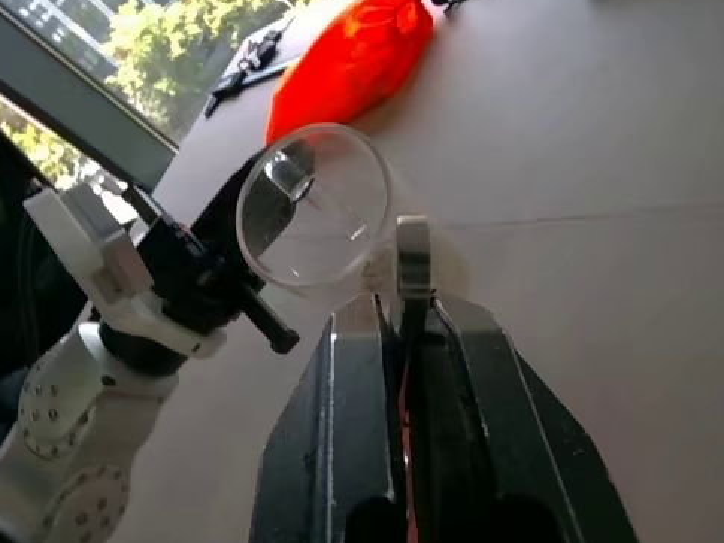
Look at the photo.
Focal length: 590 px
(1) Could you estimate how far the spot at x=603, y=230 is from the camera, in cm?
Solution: 30.4cm
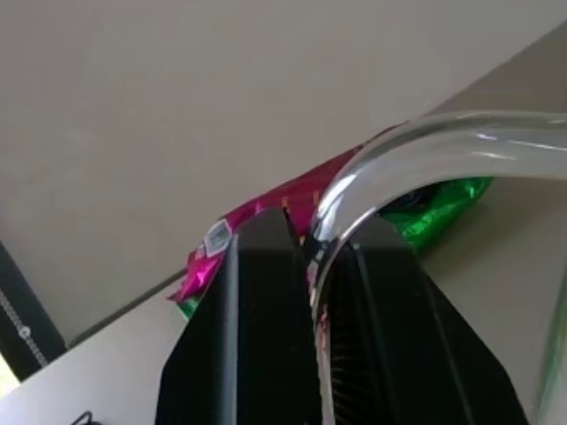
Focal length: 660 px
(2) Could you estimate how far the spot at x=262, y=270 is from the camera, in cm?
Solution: 7.4cm
